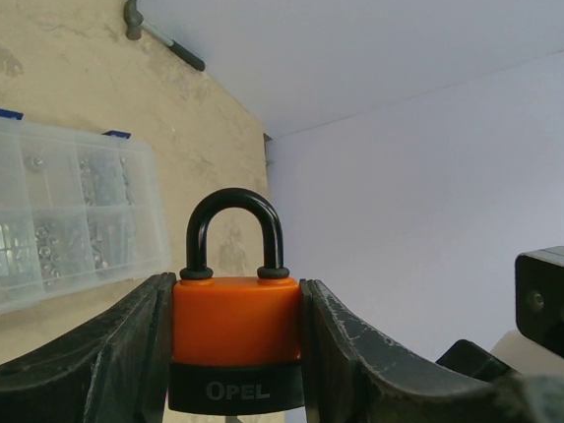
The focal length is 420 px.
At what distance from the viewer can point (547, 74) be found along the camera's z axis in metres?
0.72

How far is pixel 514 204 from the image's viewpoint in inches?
27.06

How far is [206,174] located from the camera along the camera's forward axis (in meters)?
0.62

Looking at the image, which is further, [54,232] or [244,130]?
[244,130]

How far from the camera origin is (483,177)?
71.8cm

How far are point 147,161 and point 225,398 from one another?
0.34 m

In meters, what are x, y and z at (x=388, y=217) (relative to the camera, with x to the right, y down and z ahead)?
(0.189, 0.012, 0.767)

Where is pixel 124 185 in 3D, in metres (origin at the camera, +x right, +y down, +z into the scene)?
(-0.151, -0.025, 0.397)

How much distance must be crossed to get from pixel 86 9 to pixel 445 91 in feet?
2.01

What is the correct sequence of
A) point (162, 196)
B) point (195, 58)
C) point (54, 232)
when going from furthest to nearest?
point (195, 58) → point (162, 196) → point (54, 232)

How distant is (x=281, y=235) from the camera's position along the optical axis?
0.14 m

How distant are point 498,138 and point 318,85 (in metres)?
0.32

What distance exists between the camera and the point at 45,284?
0.30 meters

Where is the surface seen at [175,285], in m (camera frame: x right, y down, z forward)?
(-0.033, 0.023, 0.130)

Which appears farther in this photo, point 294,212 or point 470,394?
point 294,212

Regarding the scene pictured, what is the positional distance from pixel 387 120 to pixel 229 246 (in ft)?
1.32

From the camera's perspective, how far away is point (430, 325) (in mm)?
688

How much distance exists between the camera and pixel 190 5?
559mm

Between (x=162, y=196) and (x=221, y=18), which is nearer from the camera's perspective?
(x=162, y=196)

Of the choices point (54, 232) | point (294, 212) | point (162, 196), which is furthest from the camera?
point (294, 212)

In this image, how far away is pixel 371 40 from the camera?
0.66 meters

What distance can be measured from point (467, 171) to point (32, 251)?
2.183ft

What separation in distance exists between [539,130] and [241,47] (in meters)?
0.50
